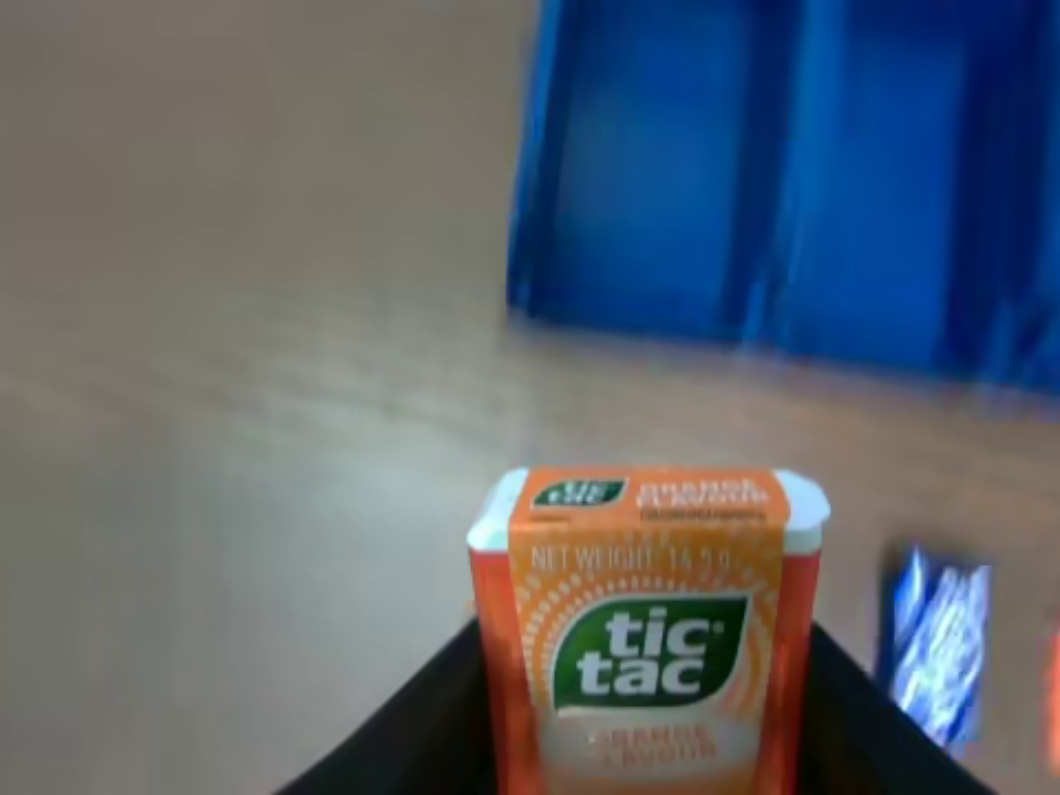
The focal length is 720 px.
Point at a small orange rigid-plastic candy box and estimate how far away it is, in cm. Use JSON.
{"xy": [643, 566], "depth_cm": 6.8}
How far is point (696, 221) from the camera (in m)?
0.30
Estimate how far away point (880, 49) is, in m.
0.32
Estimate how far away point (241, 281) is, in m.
0.29
